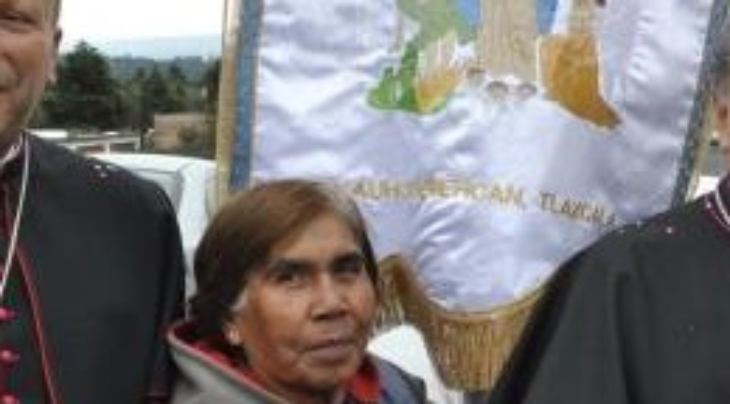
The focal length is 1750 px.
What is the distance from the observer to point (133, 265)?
10.1 ft

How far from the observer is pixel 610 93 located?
3.30 m

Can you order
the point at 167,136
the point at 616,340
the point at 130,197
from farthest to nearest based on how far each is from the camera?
1. the point at 167,136
2. the point at 130,197
3. the point at 616,340

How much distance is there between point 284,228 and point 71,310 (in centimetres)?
45

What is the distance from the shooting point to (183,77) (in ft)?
215

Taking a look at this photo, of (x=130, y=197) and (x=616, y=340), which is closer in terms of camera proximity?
(x=616, y=340)

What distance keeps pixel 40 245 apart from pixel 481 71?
2.87ft

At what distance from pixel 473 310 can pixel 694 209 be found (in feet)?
1.80

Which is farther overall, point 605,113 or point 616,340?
point 605,113

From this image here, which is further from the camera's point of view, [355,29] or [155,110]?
[155,110]

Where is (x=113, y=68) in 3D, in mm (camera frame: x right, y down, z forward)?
(-8973, -4763, 62929)

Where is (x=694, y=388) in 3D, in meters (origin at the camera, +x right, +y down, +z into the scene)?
(0.50, 0.28, 2.64)

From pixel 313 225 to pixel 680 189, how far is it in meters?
0.90

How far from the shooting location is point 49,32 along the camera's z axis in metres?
2.97

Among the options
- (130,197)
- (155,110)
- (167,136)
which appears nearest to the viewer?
(130,197)

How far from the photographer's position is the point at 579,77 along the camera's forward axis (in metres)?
3.28

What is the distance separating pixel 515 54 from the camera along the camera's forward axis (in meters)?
3.29

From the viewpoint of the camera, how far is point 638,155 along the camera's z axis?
3.33m

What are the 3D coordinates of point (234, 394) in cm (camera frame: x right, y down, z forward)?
(-20, 30, 272)

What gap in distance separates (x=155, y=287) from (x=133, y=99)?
177ft

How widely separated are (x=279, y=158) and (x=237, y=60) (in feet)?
0.65

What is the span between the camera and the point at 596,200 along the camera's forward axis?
3282 mm

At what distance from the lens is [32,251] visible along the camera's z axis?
299 cm
